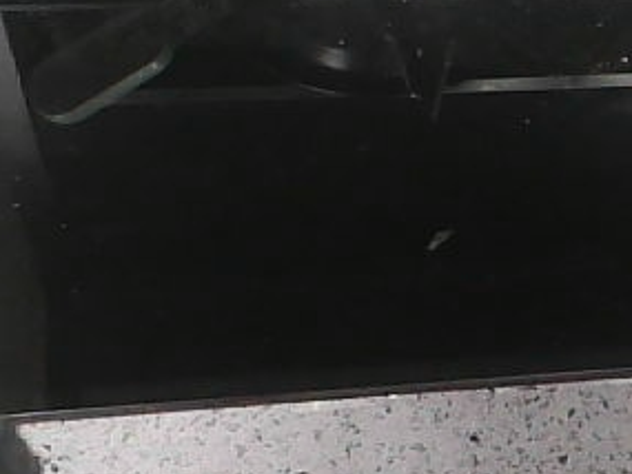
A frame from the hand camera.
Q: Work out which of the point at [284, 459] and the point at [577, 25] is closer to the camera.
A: point at [284, 459]
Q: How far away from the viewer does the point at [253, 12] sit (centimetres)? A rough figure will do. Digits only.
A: 36
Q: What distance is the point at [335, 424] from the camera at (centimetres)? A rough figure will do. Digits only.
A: 29
